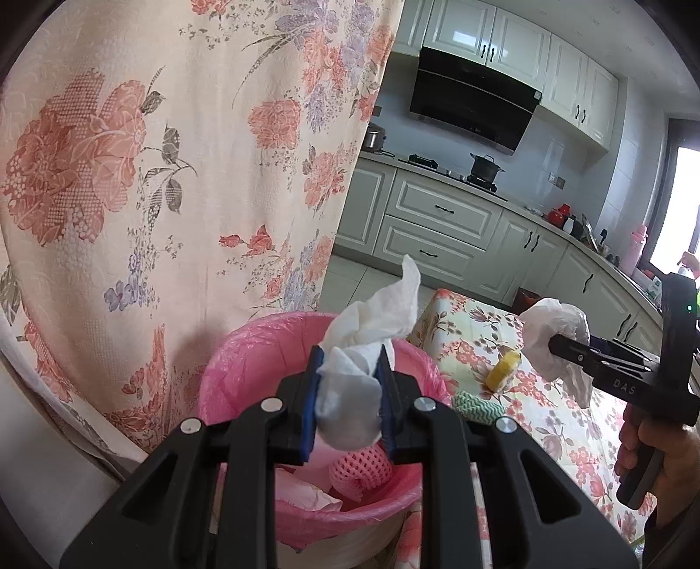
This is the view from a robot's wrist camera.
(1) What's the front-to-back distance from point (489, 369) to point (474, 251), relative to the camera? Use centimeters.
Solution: 126cm.
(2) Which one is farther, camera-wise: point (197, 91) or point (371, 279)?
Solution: Point (371, 279).
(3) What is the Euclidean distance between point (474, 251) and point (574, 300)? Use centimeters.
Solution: 77cm.
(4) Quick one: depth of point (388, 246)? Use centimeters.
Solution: 183cm.
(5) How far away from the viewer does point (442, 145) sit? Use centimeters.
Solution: 183cm.
